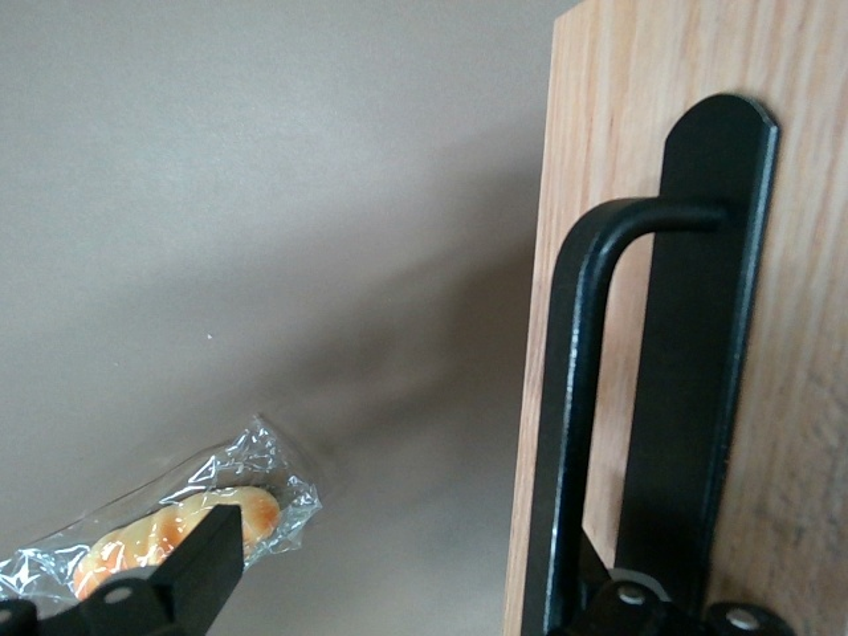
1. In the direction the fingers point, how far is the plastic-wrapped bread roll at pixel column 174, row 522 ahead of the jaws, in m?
Approx. 0.147 m.
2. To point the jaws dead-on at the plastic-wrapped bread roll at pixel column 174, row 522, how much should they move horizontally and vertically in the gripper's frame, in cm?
Left: 14.8 cm; down: 9.9 cm.
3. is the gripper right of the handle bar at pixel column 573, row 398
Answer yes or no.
No.
